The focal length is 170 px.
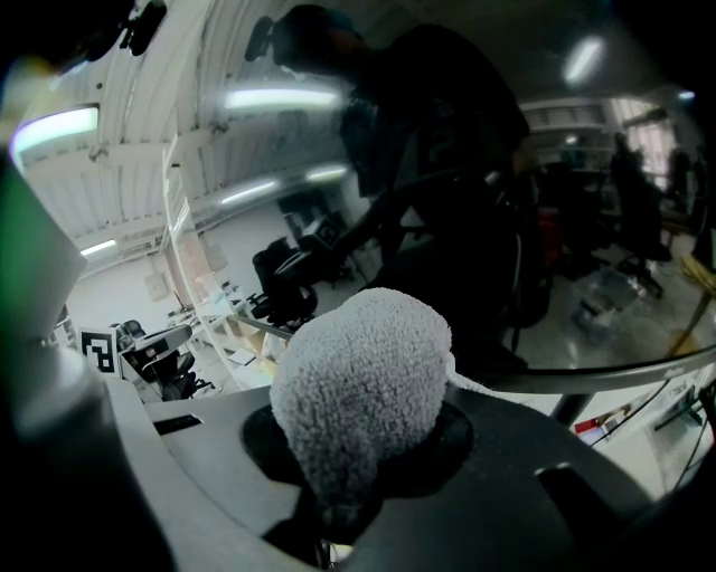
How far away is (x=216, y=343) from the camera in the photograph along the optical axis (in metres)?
0.806

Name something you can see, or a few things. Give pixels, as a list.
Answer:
- fuzzy grey cloth (359, 384)
